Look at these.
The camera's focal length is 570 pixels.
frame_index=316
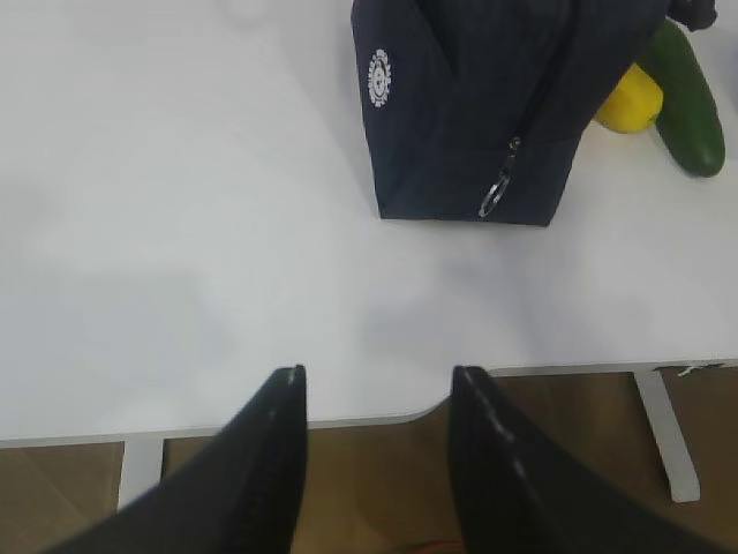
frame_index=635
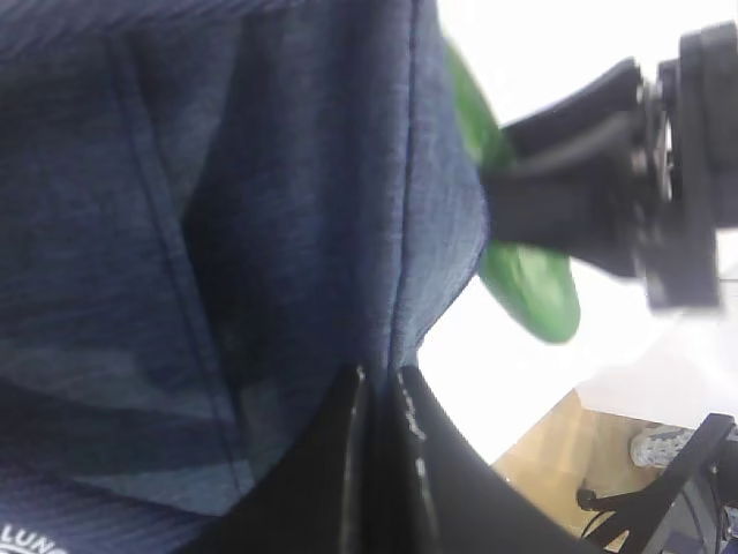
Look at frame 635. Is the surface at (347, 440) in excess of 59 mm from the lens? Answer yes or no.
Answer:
Yes
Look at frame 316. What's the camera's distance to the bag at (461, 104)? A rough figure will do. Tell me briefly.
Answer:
Around 308 mm.
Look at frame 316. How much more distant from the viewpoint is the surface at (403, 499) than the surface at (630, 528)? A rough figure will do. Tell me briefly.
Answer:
About 877 mm.
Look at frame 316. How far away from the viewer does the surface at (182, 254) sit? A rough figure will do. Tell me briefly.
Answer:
Looks like 362 mm.
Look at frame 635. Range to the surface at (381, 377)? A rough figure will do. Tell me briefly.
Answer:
Estimated at 116 mm.
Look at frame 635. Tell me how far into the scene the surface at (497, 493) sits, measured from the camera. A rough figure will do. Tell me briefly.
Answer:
73 mm from the camera.
